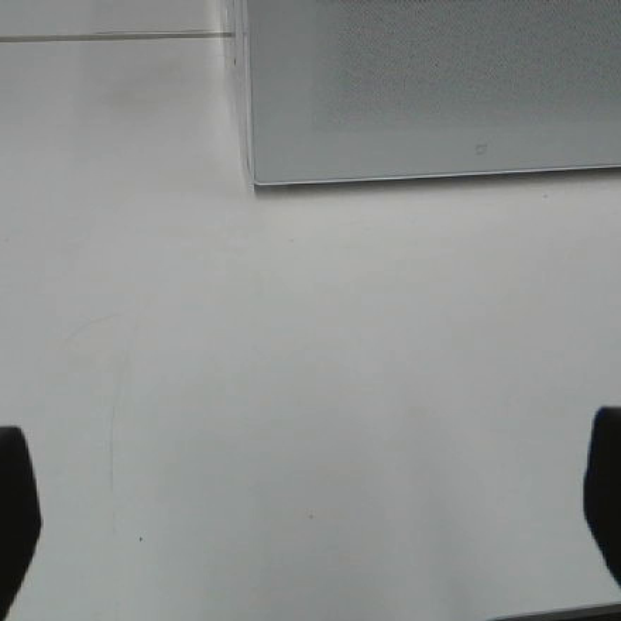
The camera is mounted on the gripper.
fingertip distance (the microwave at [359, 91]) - 413 millimeters
